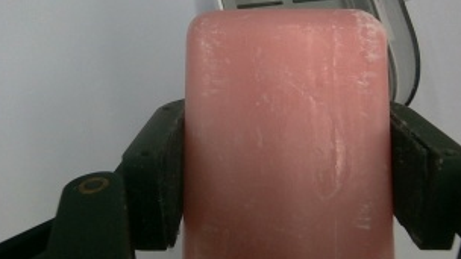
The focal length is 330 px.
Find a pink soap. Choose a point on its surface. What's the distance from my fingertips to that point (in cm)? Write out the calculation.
Where the fingertips would meet: at (281, 126), depth ≈ 11.2 cm
Pink soap: at (288, 194), depth ≈ 7.9 cm
Ahead = object depth - fingertip depth = 7.9 - 11.2 = -3.3 cm
Right of the fingertips ≈ -0.1 cm
Down from the fingertips ≈ 1.4 cm
Straight-line distance = √(ahead² + right² + down²) = √((-3.3)² + (-0.1)² + 1.4²) = 3.6 cm
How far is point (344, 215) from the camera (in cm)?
7.9
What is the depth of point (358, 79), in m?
0.082
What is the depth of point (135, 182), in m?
0.066
